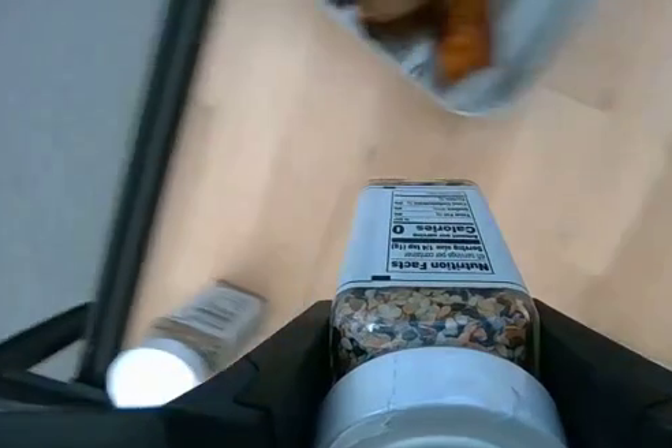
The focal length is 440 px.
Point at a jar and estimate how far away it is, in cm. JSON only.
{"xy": [432, 292], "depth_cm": 8.4}
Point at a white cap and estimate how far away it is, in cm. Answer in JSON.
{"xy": [156, 370], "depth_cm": 20.7}
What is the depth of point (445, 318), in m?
0.080
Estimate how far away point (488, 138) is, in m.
0.281
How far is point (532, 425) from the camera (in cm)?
6.2
